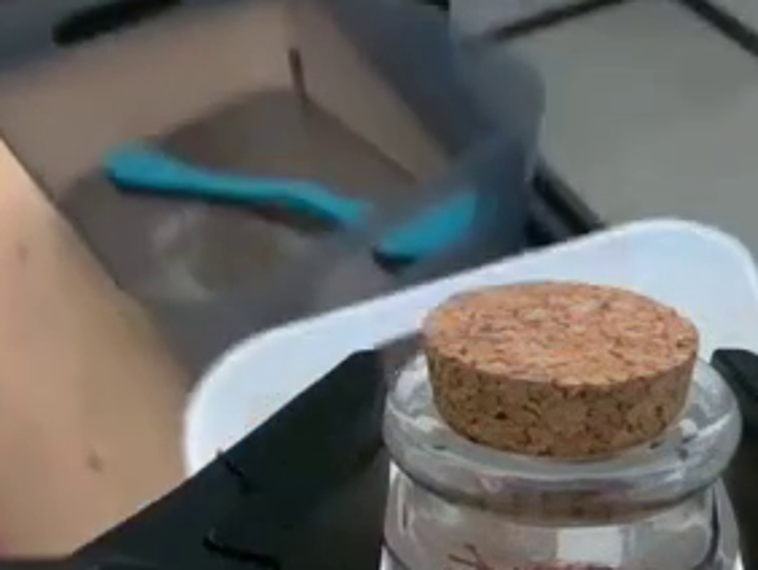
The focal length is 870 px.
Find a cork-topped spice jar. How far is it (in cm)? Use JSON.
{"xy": [557, 418], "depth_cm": 8.1}
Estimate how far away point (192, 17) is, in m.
0.378
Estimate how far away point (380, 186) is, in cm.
35.4
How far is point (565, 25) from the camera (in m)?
2.020
